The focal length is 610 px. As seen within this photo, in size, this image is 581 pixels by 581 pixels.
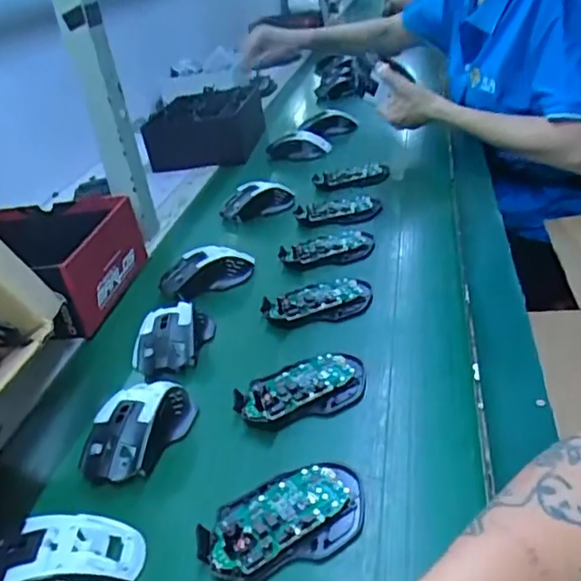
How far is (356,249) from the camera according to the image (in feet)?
2.379

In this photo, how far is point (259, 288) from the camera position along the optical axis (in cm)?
70.5

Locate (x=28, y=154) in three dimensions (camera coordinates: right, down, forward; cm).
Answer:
(-42.8, -22.2, 99.3)

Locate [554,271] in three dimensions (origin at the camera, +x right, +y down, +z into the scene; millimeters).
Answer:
(425, -30, 977)

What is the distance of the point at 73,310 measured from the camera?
0.636 meters

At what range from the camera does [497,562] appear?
0.935 feet

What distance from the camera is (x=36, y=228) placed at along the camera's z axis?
0.790 metres

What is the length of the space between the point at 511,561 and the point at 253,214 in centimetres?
65.1

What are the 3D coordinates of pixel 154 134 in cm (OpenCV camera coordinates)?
(-24.2, -27.8, 108.2)

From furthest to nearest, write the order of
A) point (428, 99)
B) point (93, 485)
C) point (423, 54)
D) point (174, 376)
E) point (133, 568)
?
1. point (423, 54)
2. point (428, 99)
3. point (174, 376)
4. point (93, 485)
5. point (133, 568)

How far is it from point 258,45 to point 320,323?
0.778 m

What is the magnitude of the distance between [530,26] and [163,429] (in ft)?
2.546

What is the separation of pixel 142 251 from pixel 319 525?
0.488m

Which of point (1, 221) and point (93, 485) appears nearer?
point (93, 485)

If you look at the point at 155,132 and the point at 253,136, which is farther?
the point at 253,136

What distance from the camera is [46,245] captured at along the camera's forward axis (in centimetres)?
80.7

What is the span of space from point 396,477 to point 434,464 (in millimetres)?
34

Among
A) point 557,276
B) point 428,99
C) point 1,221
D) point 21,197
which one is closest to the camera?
point 1,221

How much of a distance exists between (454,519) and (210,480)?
0.179m

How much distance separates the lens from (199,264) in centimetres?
70.4

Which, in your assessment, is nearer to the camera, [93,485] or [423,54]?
[93,485]

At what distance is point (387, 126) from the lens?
977 millimetres

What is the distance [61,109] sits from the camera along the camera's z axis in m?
0.869
